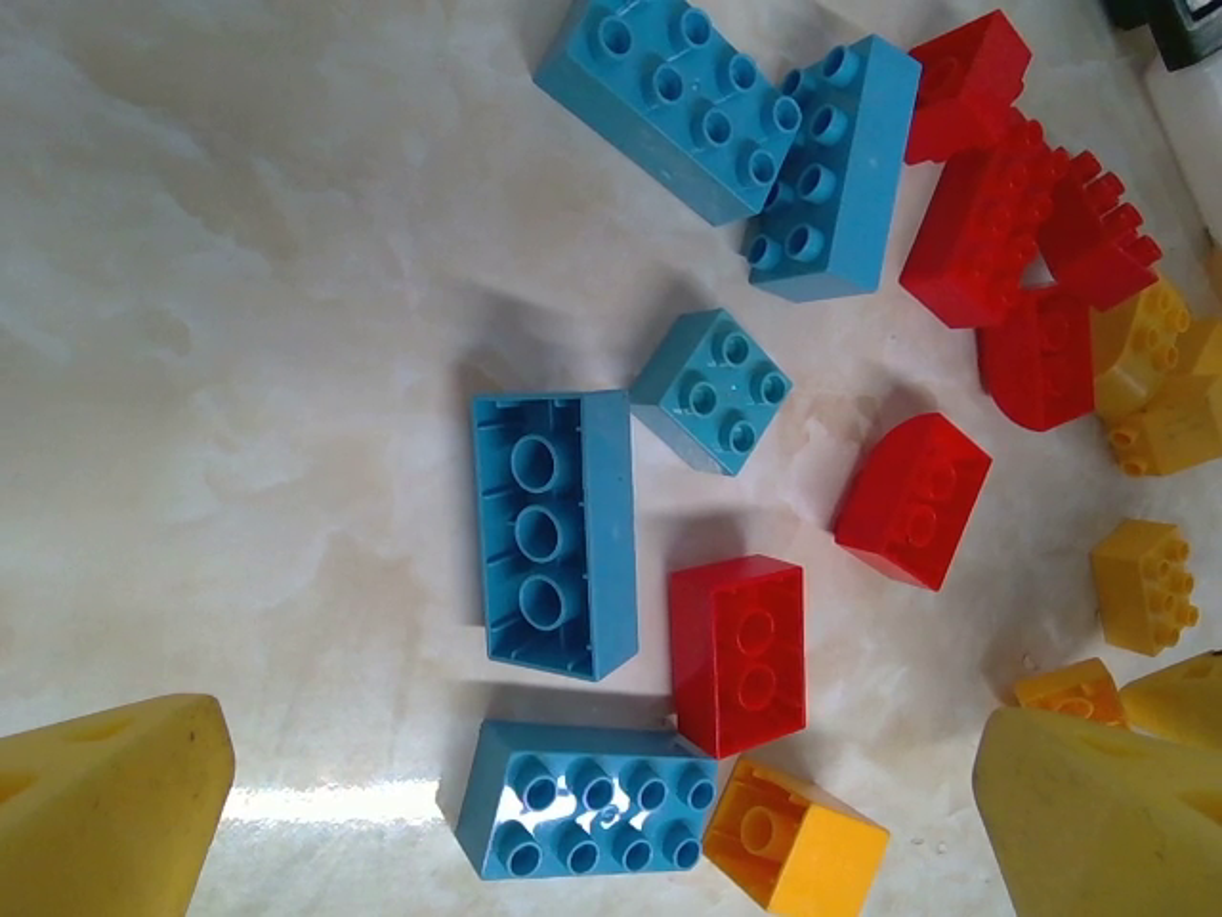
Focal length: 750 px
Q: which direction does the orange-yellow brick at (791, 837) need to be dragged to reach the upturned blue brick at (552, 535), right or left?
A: left
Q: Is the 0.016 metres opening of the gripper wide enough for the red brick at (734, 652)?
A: no
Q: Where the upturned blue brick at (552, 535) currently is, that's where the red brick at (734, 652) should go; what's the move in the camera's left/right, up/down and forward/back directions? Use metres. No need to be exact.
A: left 0.05 metres; up 0.03 metres; back 0.03 metres
